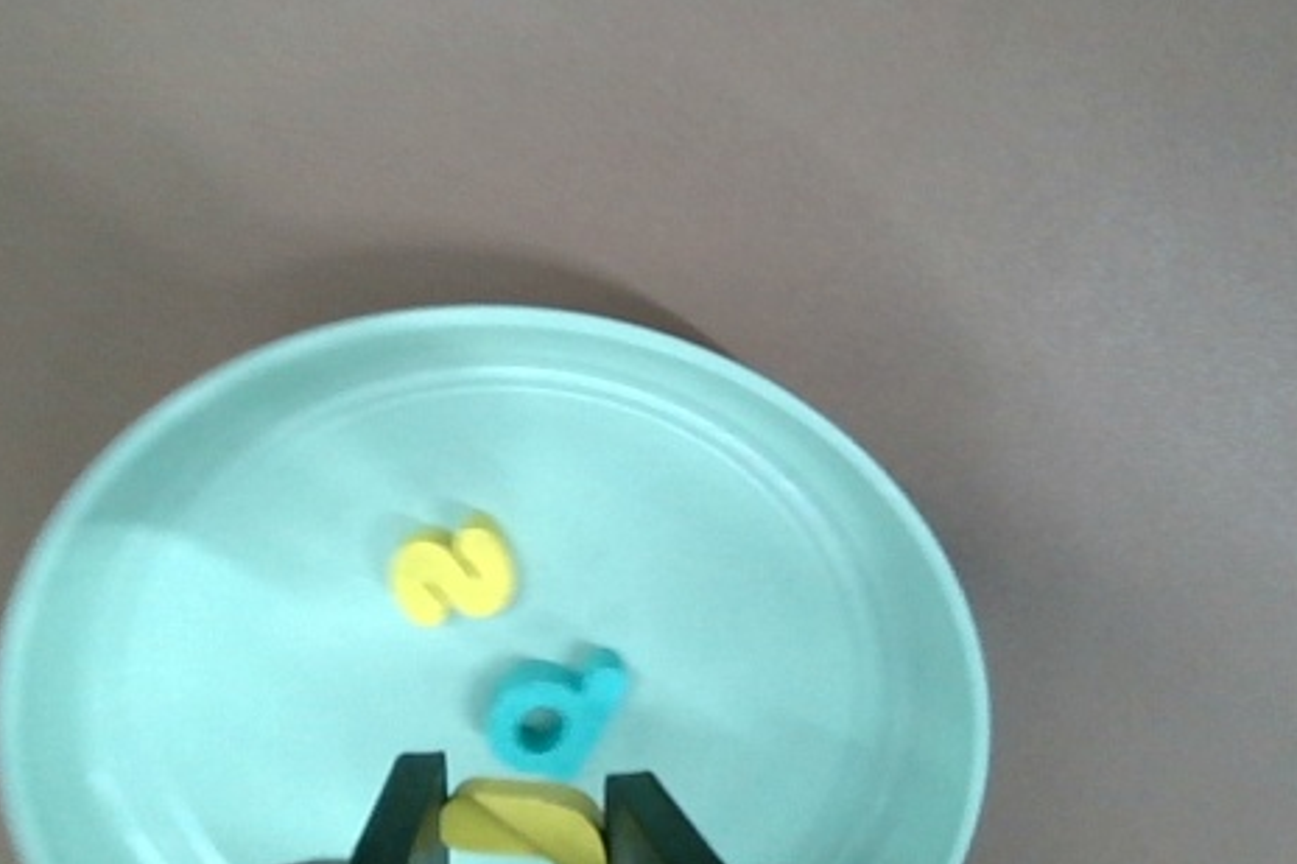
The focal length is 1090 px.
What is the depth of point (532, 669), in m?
0.23
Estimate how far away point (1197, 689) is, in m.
0.25
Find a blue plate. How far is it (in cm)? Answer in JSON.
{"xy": [211, 689], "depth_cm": 23.3}
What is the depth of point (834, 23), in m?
0.20
